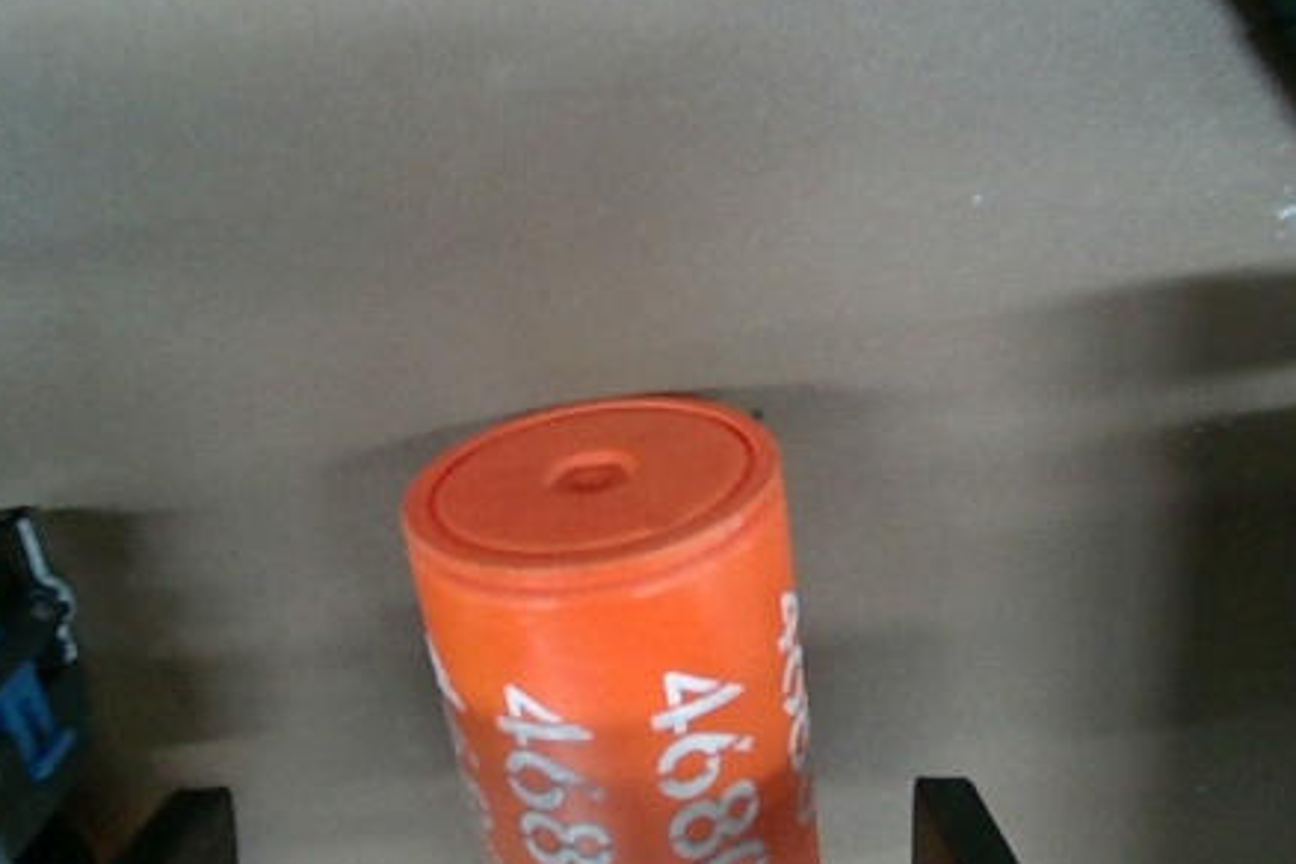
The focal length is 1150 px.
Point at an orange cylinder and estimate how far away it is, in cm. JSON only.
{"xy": [596, 545], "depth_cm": 12.4}
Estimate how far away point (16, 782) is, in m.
0.150
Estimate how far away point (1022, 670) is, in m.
0.180
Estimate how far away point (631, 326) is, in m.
0.156
